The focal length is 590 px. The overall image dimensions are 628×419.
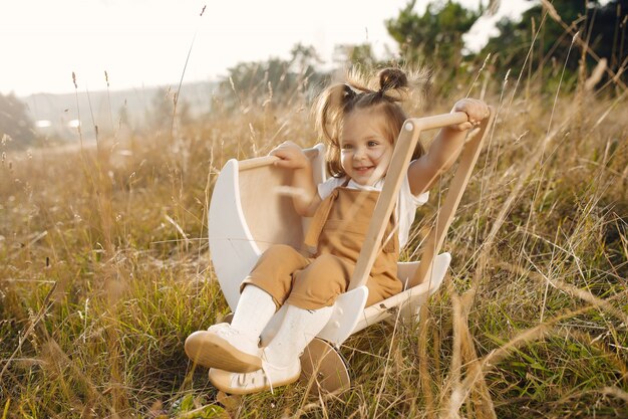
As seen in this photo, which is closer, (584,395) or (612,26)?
(584,395)

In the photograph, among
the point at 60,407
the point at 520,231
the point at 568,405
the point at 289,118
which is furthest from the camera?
the point at 289,118

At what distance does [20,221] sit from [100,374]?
1.88m

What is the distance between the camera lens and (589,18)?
857 cm

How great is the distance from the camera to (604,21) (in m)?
8.42

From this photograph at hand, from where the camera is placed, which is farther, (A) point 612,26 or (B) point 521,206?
(A) point 612,26

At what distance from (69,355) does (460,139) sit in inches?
54.8

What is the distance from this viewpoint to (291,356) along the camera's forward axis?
61.9 inches

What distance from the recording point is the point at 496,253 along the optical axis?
2158 mm

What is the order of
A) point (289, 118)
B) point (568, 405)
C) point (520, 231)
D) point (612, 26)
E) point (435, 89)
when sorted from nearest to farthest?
1. point (568, 405)
2. point (520, 231)
3. point (289, 118)
4. point (435, 89)
5. point (612, 26)

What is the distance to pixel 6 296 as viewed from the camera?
2.21m

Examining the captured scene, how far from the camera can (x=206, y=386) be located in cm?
172

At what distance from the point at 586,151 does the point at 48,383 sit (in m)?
2.68

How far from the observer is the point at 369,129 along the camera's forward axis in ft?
5.84

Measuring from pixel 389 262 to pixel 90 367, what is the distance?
94 cm

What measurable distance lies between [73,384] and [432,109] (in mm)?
3054

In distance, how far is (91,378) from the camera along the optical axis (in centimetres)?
173

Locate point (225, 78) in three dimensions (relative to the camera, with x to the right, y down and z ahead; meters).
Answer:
(-0.41, -0.61, 2.73)

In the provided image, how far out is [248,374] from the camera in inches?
60.3

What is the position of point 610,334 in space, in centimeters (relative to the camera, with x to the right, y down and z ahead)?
(82, 35, 163)

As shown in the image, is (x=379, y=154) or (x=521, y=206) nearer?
(x=379, y=154)

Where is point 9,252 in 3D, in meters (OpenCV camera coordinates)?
(-1.38, 0.20, 2.67)

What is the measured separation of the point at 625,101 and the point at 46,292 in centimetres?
382
